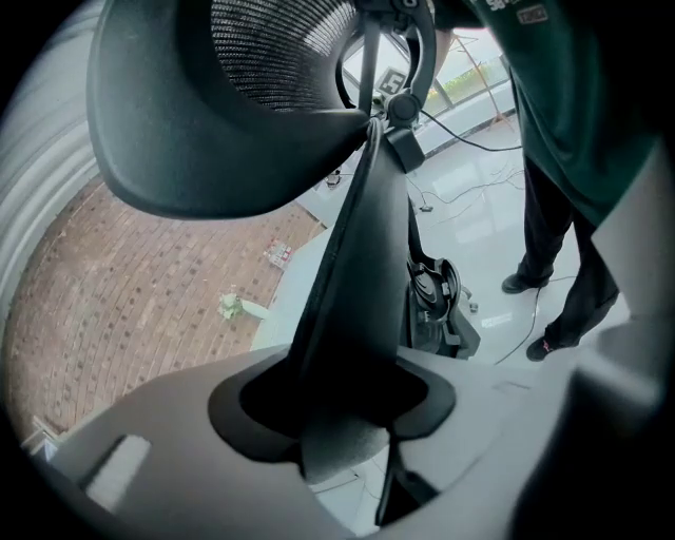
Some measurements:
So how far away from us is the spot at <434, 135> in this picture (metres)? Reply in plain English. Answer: The depth of the spot at <434, 135> is 1.694 metres.
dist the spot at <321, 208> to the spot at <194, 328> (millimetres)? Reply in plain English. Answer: The spot at <194, 328> lies at a distance from the spot at <321, 208> of about 1551 millimetres.
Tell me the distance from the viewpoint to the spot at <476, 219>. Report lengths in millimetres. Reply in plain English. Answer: The spot at <476, 219> has a depth from the camera of 1041 millimetres.
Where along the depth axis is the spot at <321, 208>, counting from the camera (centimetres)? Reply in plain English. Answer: Looking through the camera, the spot at <321, 208> is about 167.5 centimetres away.
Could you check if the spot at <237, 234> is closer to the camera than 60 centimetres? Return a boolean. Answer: false
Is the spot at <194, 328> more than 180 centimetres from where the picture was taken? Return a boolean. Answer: false
